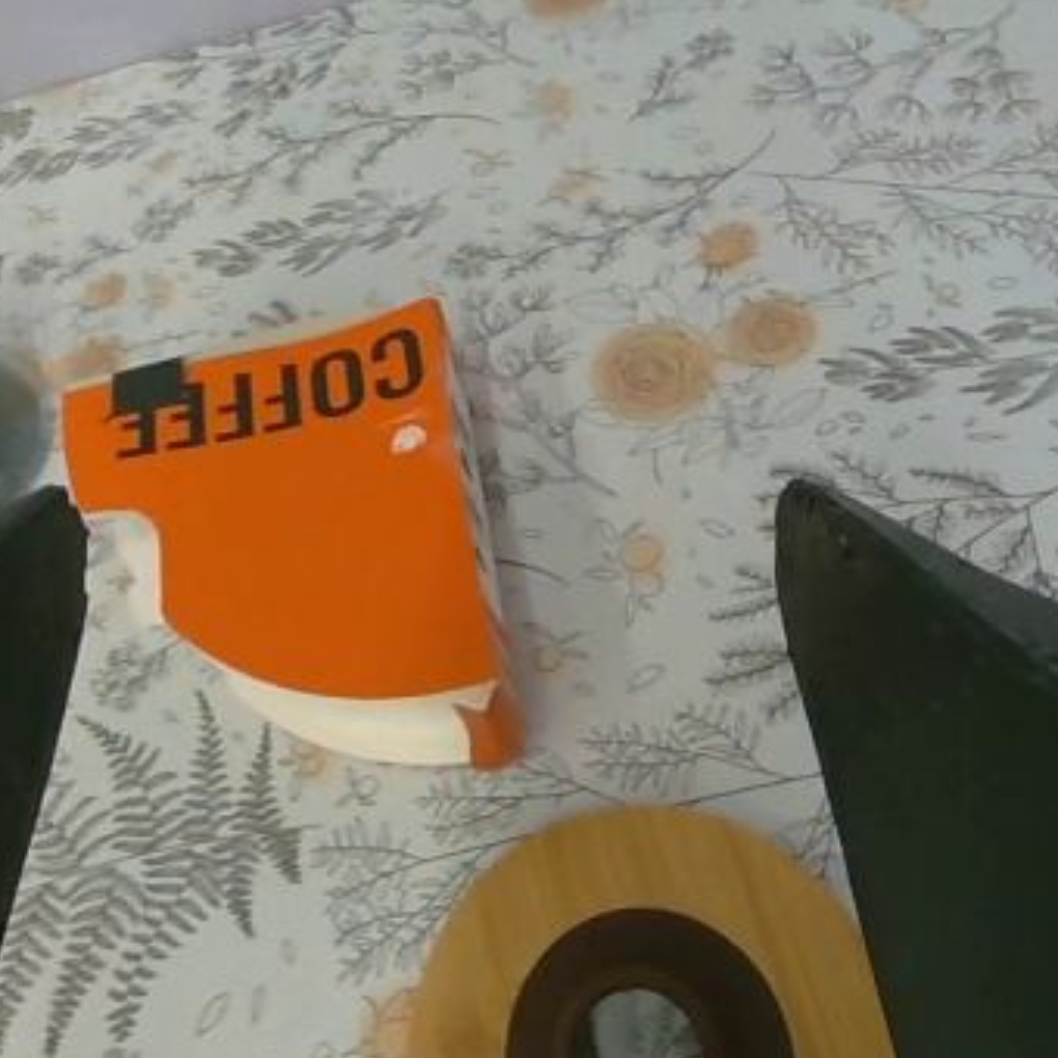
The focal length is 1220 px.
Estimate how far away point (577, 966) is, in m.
0.302
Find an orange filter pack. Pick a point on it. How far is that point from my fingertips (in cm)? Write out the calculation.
Where the fingertips would meet: at (424, 521), depth: about 14.9 cm
Orange filter pack: at (284, 480), depth: about 36.0 cm
Forward = object depth - fingertip depth = 36.0 - 14.9 = 21.1 cm
Right of the fingertips: about -4.4 cm
Down from the fingertips: about 1.6 cm
Straight-line distance = sqrt(forward^2 + right^2 + down^2) = sqrt(21.1^2 + (-4.4)^2 + 1.6^2) = 21.6 cm
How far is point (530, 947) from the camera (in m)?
0.310
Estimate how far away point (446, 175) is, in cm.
48.4
